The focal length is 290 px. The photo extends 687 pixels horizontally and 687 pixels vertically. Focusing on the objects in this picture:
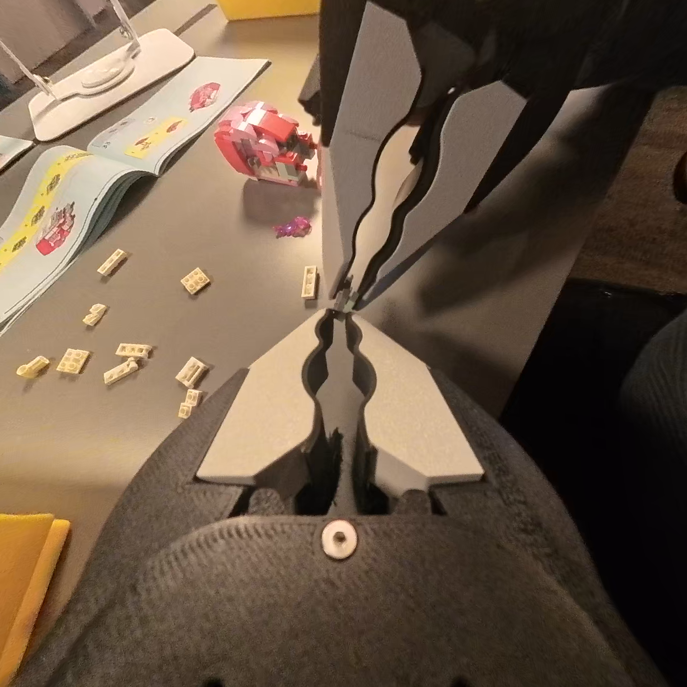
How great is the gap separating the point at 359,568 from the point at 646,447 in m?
0.22

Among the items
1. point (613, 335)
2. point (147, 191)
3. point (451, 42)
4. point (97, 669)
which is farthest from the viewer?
point (147, 191)

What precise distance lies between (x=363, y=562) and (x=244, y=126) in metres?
0.25

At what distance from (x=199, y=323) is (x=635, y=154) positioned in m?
1.49

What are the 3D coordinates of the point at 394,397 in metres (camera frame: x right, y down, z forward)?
(0.015, 0.016, 0.085)

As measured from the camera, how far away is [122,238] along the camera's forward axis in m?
0.25

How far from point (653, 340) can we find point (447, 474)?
0.25m

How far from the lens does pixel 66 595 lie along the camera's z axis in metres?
0.14

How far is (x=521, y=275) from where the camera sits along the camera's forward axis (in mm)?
167

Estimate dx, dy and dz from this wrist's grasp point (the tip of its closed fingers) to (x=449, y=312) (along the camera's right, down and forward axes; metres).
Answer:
(0.061, -0.003, 0.014)

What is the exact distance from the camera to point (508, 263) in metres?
0.17

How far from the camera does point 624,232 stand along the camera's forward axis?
879mm

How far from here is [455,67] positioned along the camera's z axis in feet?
0.36

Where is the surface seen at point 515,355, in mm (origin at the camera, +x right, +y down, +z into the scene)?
(89, 6, 150)

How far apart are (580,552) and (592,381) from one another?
22.5 centimetres

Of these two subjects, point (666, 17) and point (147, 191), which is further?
point (147, 191)

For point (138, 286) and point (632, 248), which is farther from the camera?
point (632, 248)

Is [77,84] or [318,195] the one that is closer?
[318,195]

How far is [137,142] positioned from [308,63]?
0.661 feet

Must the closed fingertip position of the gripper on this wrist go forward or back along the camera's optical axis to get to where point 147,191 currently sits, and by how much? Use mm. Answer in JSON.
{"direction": "forward", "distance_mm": 120}

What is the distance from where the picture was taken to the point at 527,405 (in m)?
0.23

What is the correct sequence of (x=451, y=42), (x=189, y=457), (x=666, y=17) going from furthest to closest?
(x=666, y=17) → (x=451, y=42) → (x=189, y=457)

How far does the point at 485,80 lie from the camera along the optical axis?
0.345ft

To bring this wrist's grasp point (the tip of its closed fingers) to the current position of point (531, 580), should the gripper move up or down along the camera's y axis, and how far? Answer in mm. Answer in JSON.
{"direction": "down", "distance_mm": 53}

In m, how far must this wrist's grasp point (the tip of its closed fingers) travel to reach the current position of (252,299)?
0.08

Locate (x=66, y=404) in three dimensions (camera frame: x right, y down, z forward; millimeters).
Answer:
(-183, 40, 190)

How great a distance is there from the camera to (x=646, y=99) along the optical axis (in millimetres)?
200
